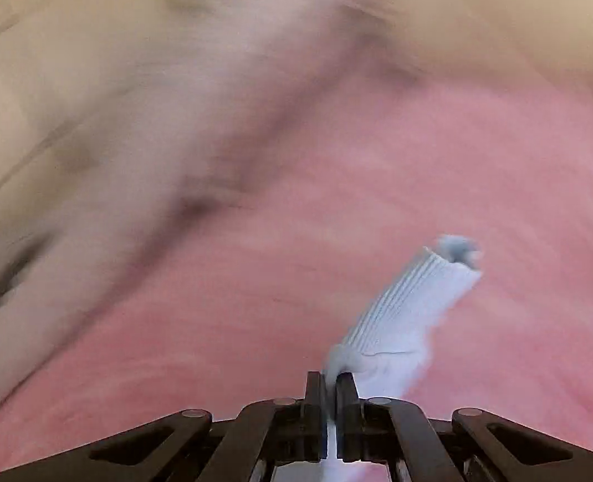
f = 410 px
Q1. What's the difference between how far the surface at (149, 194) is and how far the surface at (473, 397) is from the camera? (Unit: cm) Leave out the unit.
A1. 33.4

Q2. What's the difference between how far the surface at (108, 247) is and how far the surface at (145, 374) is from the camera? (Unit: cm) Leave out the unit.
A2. 15.0

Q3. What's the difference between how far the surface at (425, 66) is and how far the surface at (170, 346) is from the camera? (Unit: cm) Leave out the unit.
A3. 21.8

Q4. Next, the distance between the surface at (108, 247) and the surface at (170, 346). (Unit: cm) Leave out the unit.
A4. 21.4

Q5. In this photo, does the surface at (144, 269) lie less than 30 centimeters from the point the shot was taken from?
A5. No

